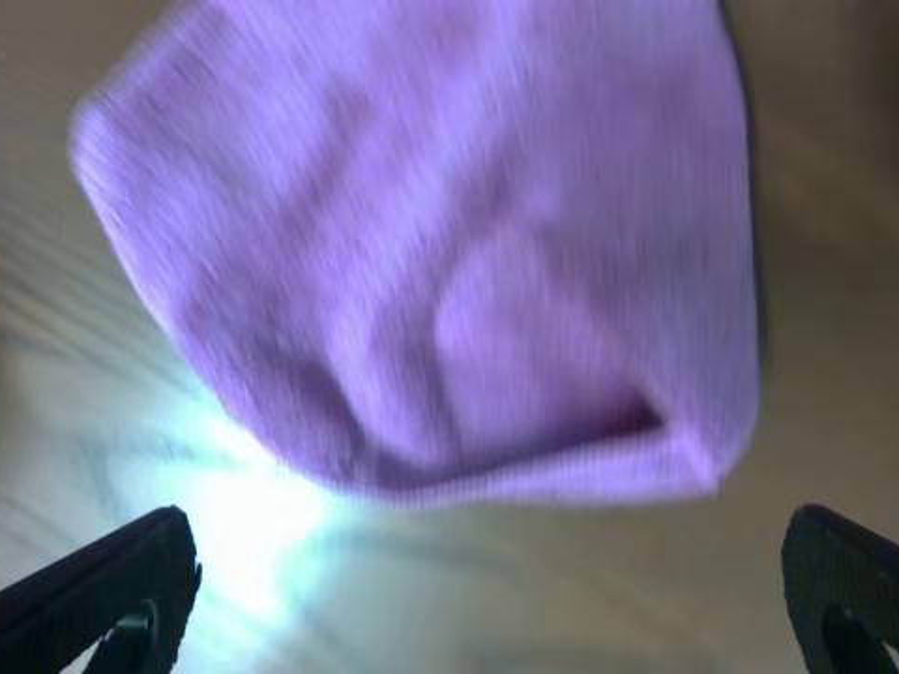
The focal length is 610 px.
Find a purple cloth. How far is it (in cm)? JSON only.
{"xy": [416, 186], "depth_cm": 24.0}
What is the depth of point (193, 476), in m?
0.258
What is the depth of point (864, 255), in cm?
23.4
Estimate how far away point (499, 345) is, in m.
0.243
